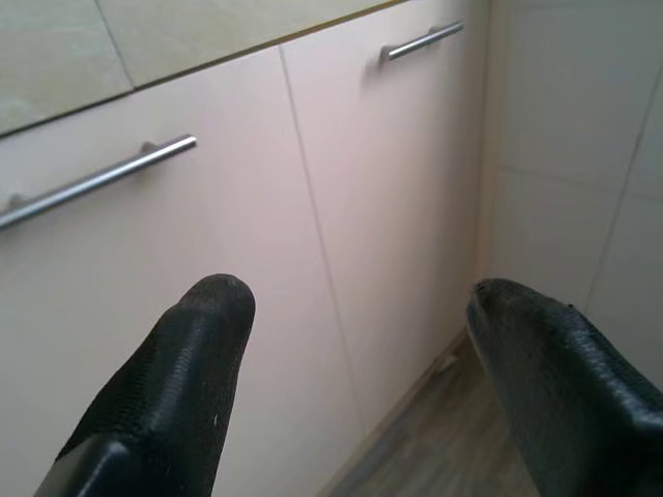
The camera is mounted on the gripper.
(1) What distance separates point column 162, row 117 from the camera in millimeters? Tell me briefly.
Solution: Roughly 318 mm.
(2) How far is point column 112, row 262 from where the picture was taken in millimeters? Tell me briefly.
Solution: The camera is 329 mm from point column 112, row 262.
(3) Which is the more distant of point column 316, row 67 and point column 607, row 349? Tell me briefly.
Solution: It would be point column 316, row 67.
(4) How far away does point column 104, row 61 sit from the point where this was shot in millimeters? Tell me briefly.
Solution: Somewhere near 276 mm.
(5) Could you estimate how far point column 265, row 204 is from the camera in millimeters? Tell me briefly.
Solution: Estimated at 430 mm.
